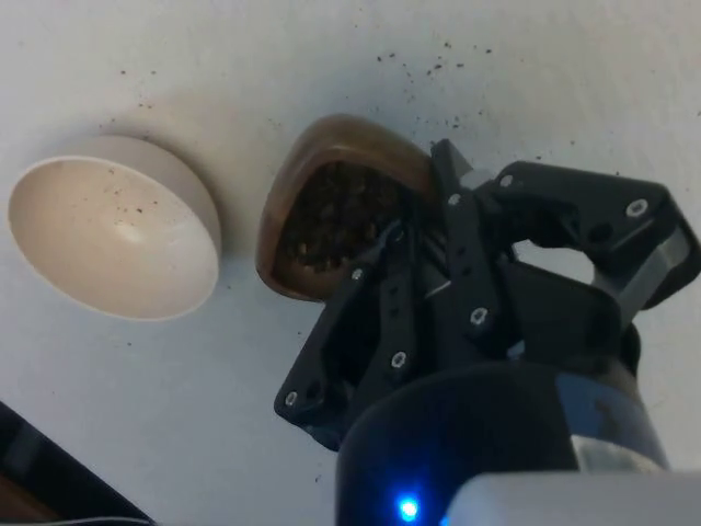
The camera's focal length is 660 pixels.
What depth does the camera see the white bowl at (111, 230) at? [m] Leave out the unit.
0.429
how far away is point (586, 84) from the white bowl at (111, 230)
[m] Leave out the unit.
0.294
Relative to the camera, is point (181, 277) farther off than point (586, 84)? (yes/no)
yes
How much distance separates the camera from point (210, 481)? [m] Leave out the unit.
0.660
